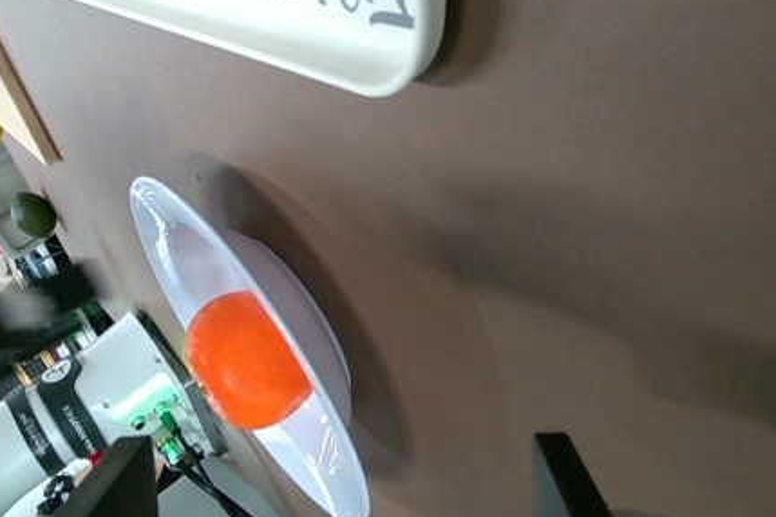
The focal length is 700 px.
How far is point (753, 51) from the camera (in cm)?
11.6
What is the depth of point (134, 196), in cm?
39.1
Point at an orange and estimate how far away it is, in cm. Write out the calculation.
Location: (252, 376)
Edge pixels: (206, 304), (278, 421)
Span in the image = sqrt((278 - 206)^2 + (421 - 304)^2) = 137 px
True span ≈ 7.1 cm
Depth = focal length * true span / span in the image = 700 * 7.1 / 137 = 36.3 cm
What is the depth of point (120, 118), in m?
0.488
